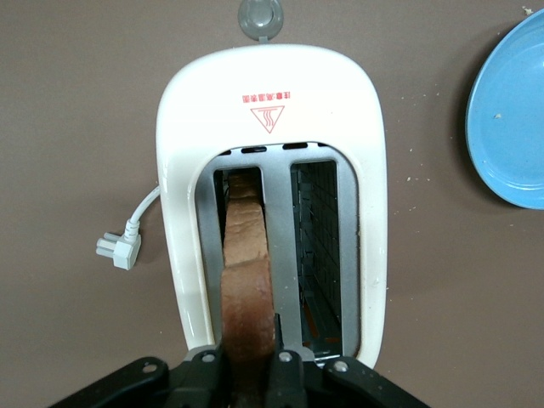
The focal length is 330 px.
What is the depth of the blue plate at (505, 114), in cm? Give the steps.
Real size ≈ 15.6 cm
Opposite edges: (505, 36), (505, 199)
Apparent size = 199 - 36 = 163 px
Depth = focal length × real size / apparent size = 330 × 15.6 / 163 = 31.6 cm
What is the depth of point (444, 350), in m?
0.407
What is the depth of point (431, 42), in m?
0.318
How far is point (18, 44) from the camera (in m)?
0.289
